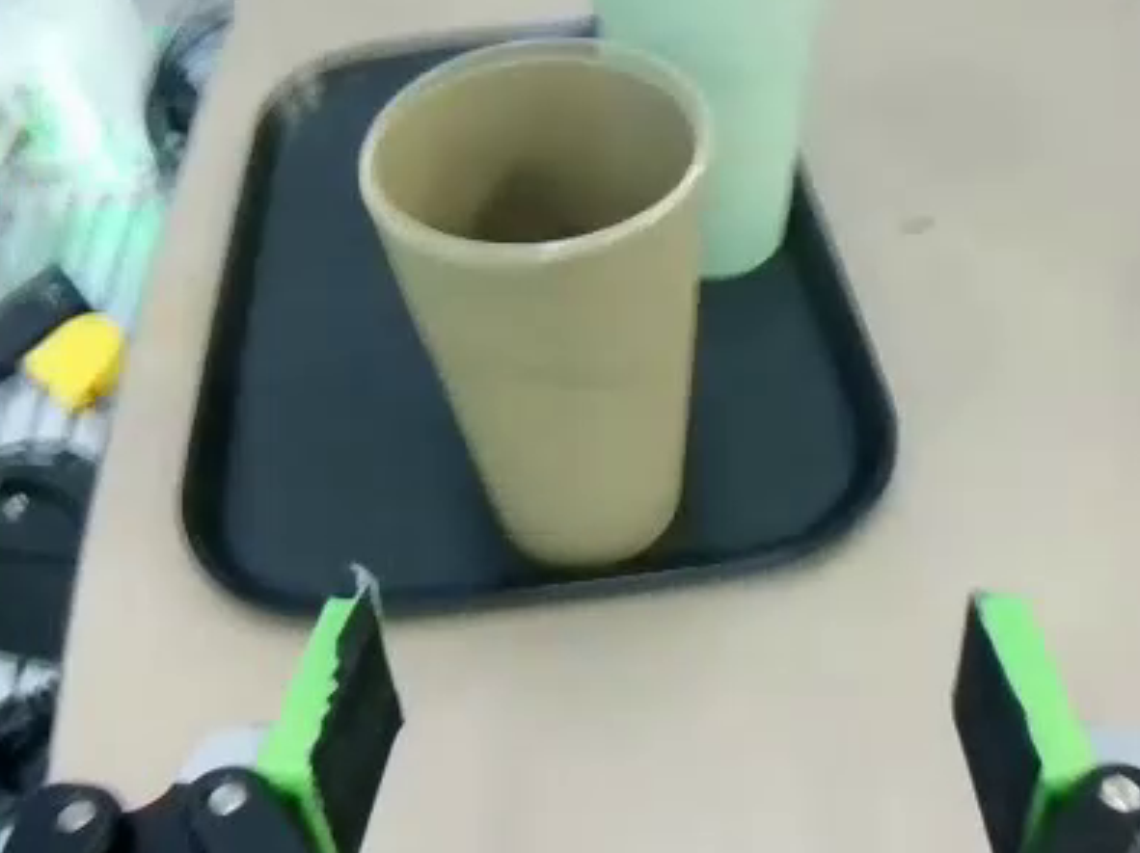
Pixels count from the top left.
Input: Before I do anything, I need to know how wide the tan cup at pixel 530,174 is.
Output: The tan cup at pixel 530,174 is roughly 7.4 centimetres across.
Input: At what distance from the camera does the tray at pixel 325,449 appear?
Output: The distance between the lens and the tray at pixel 325,449 is 38.5 centimetres.
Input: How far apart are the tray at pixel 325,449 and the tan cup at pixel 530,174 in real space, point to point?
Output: The distance from the tray at pixel 325,449 to the tan cup at pixel 530,174 is 15.4 centimetres.
